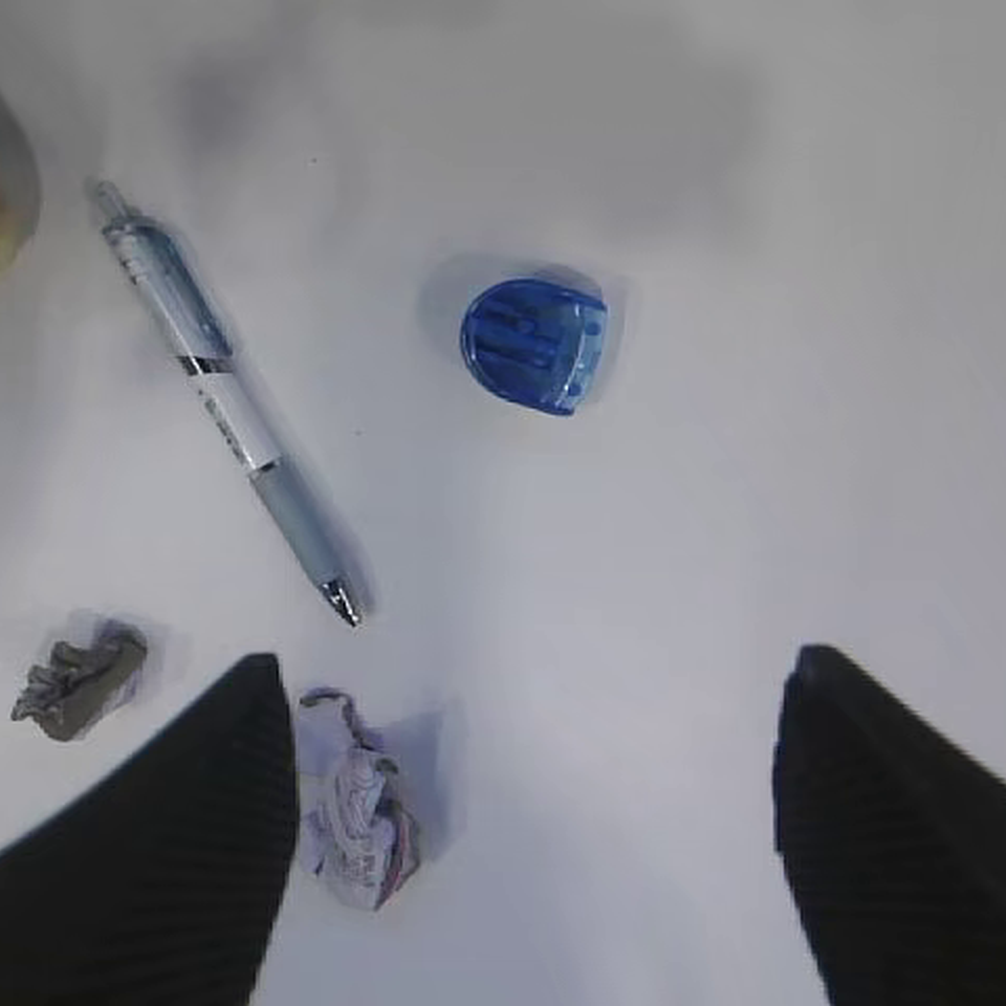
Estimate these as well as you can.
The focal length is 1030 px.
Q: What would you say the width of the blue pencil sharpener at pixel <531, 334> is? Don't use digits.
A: Forty-one millimetres.
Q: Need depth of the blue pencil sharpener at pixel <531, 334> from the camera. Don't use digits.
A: Two hundred ninety-seven millimetres.
